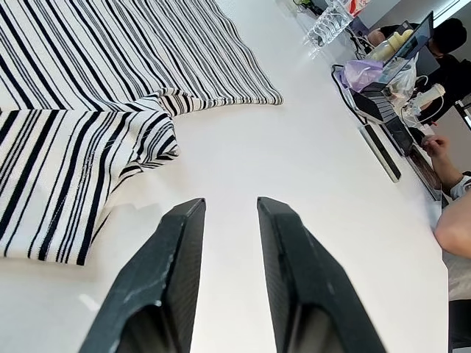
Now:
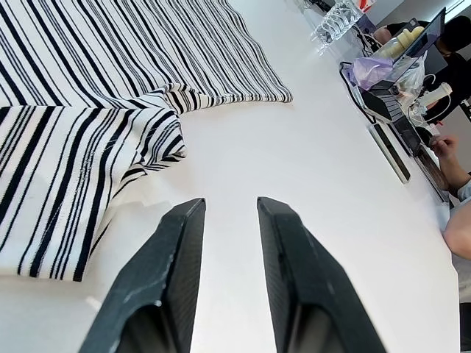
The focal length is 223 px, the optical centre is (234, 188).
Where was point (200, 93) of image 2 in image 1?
[193, 96]
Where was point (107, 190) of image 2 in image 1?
[107, 185]
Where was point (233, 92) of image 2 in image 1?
[225, 95]
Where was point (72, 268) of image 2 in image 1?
[76, 253]
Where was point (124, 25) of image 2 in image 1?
[121, 34]
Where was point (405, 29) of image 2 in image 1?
[395, 32]
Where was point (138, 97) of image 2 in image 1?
[135, 101]
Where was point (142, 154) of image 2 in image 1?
[138, 152]
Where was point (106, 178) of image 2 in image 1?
[105, 174]
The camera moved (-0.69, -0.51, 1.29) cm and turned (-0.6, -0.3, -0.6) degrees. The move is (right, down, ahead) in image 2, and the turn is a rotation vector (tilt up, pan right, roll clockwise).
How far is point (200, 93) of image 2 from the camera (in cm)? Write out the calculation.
In image 1: (193, 96)
Lens distortion: small
With the camera's turn undone = (193, 96) rotated by (0.6, 0.3, 0.6) degrees = (195, 93)
Shift in x = 195 - 200 = -5 px, too small to triangulate
Depth by eye ~ 22.5 cm
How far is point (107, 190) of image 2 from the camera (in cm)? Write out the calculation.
In image 1: (107, 185)
Lens distortion: small
With the camera's turn undone = (107, 185) rotated by (0.6, 0.3, 0.6) degrees = (109, 181)
Shift in y = 181 - 190 = -9 px, too small to triangulate
Depth by eye ~ 12.7 cm
